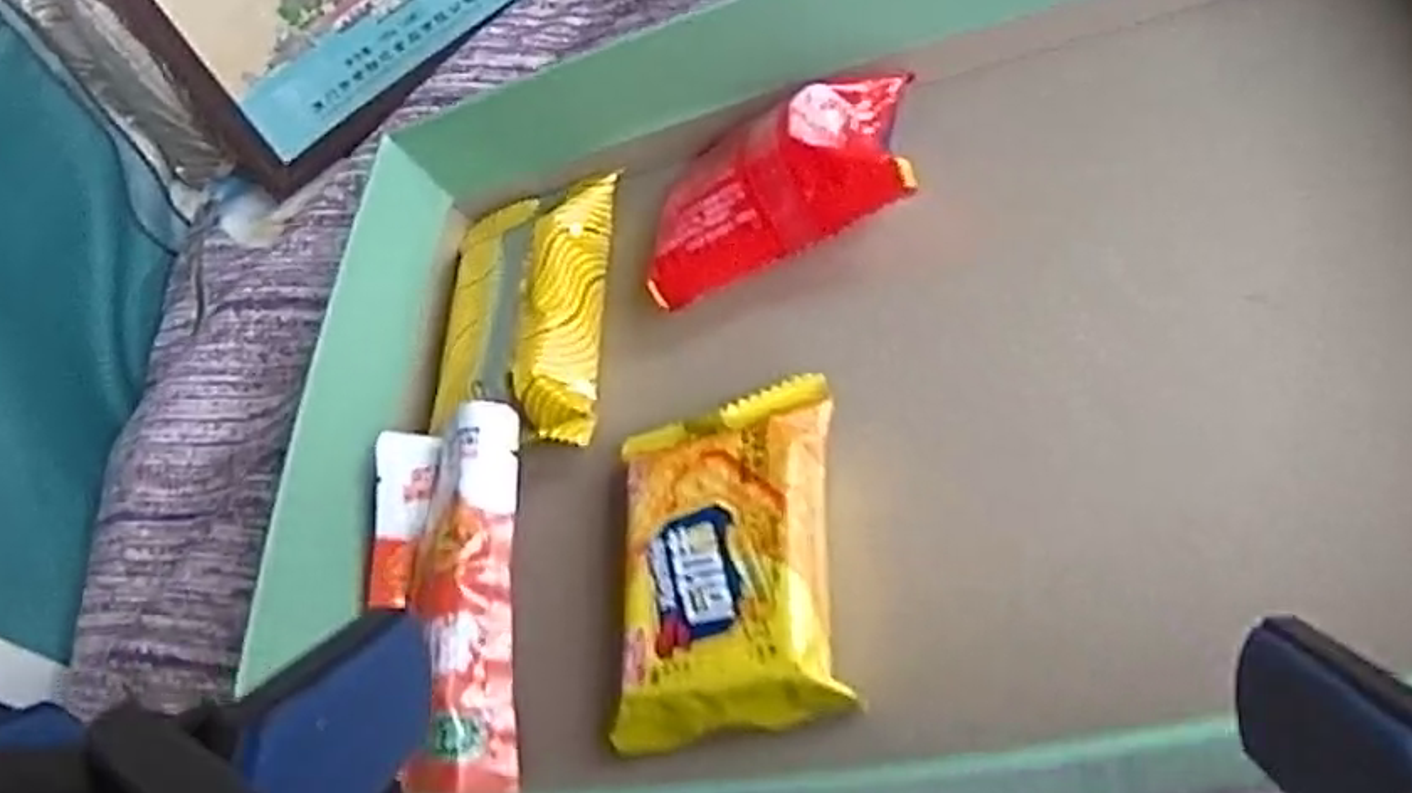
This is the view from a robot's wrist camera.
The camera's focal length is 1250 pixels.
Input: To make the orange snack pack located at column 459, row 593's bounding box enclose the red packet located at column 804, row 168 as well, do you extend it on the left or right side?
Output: Right
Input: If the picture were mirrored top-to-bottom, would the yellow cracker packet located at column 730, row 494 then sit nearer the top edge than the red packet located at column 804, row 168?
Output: Yes
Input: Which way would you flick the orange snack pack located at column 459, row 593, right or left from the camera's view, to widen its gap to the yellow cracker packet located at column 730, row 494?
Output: Left
